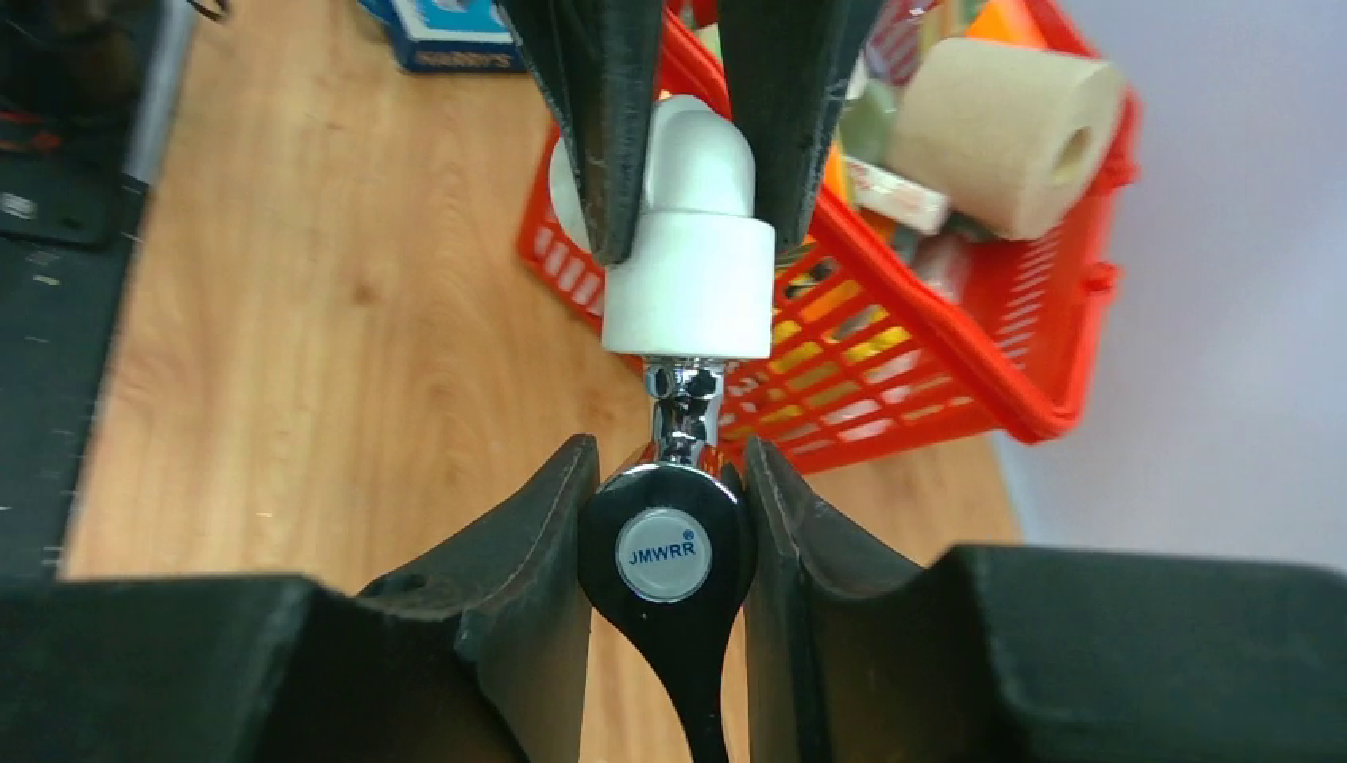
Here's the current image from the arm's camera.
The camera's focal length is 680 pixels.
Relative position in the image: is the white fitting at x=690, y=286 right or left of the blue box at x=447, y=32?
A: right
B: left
A
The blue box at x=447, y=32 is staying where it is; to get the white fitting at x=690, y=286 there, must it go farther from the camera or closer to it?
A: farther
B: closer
A
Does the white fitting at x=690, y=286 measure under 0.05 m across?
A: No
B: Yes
B
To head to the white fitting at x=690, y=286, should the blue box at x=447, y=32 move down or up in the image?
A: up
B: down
B
